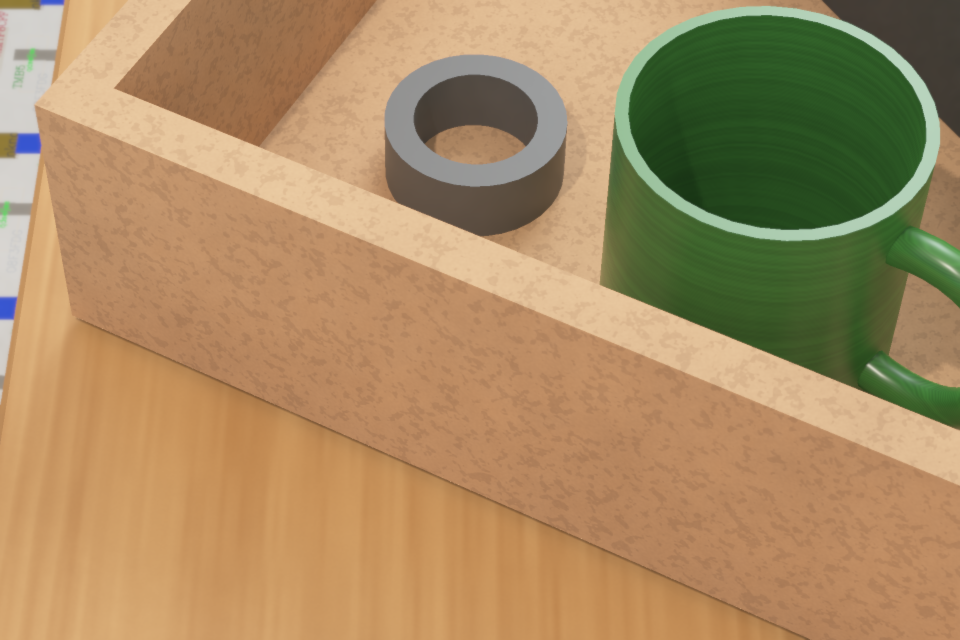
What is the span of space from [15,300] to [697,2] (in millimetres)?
1137

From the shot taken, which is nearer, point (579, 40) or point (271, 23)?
point (271, 23)

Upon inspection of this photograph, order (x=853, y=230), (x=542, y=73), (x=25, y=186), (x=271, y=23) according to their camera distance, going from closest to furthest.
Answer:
1. (x=853, y=230)
2. (x=271, y=23)
3. (x=542, y=73)
4. (x=25, y=186)

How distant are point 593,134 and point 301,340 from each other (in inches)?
4.76

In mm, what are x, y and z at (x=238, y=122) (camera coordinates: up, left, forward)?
(51, 62, 612)

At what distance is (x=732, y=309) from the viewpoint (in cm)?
52.8

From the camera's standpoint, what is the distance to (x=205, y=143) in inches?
20.94

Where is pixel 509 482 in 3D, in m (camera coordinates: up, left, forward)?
(-0.038, -0.007, 0.555)

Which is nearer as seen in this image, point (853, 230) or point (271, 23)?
point (853, 230)

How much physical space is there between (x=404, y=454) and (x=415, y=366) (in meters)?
0.036

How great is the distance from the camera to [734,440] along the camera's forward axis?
502 millimetres

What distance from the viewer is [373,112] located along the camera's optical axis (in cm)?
63.9

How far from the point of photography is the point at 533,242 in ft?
2.004

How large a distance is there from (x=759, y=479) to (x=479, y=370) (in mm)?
67

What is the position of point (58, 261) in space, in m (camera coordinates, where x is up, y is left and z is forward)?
(0.015, 0.108, 0.611)

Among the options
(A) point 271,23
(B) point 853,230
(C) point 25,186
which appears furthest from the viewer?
(C) point 25,186

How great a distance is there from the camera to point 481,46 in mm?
656

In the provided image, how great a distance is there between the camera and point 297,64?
24.91 inches

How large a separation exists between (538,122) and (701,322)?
3.87 inches

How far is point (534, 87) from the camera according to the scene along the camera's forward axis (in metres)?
0.619

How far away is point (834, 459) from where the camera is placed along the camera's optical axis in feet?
1.607

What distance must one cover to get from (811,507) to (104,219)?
178 millimetres
